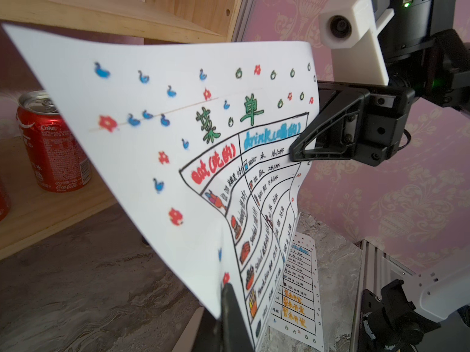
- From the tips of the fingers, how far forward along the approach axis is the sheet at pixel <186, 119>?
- ~3.4 cm
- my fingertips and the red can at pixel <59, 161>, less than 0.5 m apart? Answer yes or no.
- Yes
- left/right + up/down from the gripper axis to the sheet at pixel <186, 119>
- 1.7 cm left; 6.8 cm up
